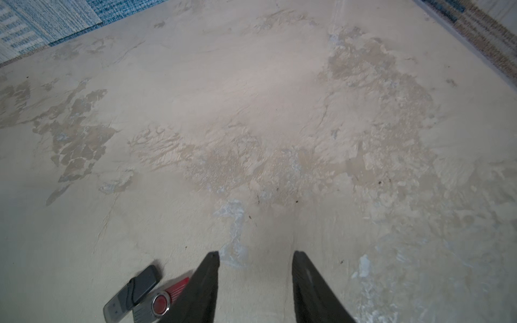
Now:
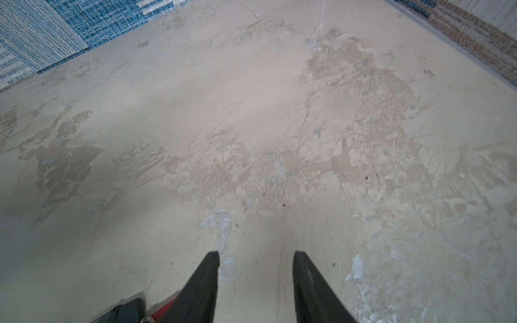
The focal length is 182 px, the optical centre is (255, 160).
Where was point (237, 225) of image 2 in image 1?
[250, 217]
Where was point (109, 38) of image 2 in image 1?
[123, 14]
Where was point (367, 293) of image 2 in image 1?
[372, 291]
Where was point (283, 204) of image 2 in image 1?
[296, 201]
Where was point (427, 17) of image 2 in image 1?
[454, 22]
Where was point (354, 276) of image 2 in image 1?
[360, 274]
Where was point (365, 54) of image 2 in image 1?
[388, 57]
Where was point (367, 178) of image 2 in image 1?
[380, 182]
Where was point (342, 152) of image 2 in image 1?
[357, 155]
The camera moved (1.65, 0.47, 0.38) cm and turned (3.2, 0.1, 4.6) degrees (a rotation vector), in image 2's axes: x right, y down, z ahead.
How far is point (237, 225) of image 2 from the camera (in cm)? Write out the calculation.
Same point in image 1: (250, 217)
Lens distortion: small
With the camera's turn undone = (250, 217) rotated by (-3.2, -0.1, -4.6) degrees = (255, 229)
Shift in x = 255 - 237 = 18 px
Pixels from centre = 255 - 255 = 0 px
Depth = (focal length * move right - pixels from centre * move ahead) / shift = (182 * 1.65 - 0 * 0.38) / 18 = (300.3 - 0) / 18 = 300.3 / 18 = 16.7 cm
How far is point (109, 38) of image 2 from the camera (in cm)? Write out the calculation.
Same point in image 1: (123, 14)
Lens distortion: small, but non-square pixels can throw off triangulation
Depth by eye ~ 41.0 cm
